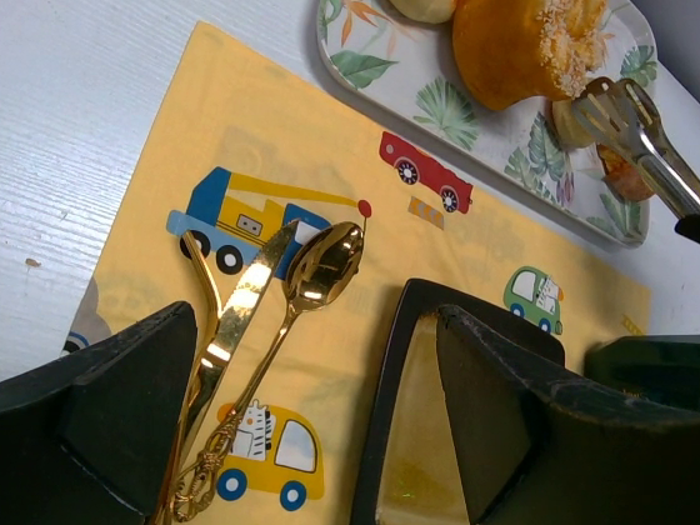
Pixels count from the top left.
lens-to-spot at 545,148 distance (meters): 0.490
the spot at 96,479 depth estimate (meters): 0.086
the spot at 198,184 depth estimate (meters): 0.297
the spot at 296,309 depth (from camera) (meters): 0.324
depth at the spot at 540,73 (meters): 0.369
